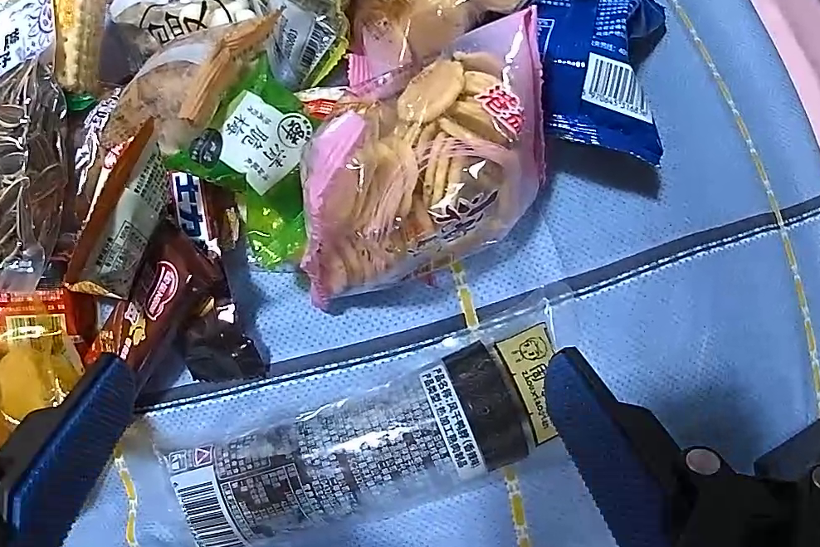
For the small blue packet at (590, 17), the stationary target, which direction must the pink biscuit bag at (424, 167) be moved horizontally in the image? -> right
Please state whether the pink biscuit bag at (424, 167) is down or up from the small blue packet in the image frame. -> down
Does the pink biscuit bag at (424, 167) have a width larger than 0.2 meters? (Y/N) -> N
